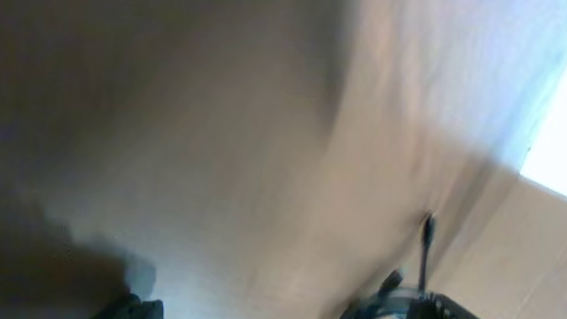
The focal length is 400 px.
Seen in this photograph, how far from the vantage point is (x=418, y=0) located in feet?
0.437

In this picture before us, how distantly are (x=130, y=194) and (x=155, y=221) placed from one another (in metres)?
0.011

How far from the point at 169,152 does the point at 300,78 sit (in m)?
0.041

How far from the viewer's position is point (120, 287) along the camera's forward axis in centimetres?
9.0

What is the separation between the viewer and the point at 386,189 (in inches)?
8.16

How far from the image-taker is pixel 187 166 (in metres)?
0.088

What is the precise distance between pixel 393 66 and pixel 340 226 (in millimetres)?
75

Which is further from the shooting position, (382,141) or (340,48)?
(382,141)

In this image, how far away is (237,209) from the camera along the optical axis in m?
0.111

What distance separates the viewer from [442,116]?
8.73 inches

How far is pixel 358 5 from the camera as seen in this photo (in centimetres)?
10.9

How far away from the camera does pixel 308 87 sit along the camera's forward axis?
0.358ft

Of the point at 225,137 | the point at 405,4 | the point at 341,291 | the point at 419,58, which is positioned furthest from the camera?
the point at 341,291

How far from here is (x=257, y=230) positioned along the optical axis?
4.95 inches

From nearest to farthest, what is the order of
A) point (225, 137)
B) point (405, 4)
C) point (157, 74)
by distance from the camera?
point (157, 74) < point (225, 137) < point (405, 4)

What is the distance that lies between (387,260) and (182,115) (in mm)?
249

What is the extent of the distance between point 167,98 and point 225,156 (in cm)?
2.4

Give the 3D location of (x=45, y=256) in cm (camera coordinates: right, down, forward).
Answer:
(-4.3, 1.7, 7.1)

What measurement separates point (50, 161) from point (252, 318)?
115 mm

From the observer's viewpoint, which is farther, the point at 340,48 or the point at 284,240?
the point at 284,240

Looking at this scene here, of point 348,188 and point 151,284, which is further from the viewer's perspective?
point 348,188

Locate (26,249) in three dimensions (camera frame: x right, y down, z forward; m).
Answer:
(-0.044, 0.015, 0.068)

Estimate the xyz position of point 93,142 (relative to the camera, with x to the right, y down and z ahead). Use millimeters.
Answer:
(-32, -3, 68)
